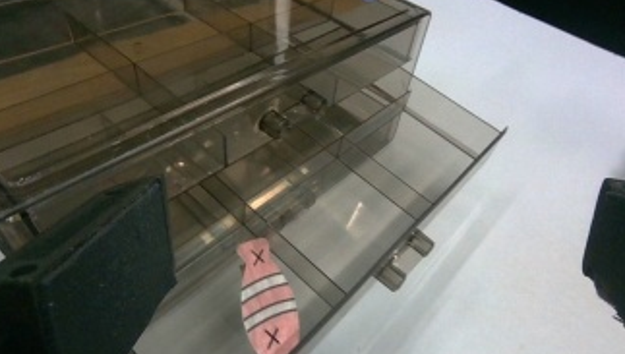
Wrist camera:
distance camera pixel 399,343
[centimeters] 21.2
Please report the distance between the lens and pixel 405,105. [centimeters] 28.1
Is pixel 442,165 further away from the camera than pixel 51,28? Yes.
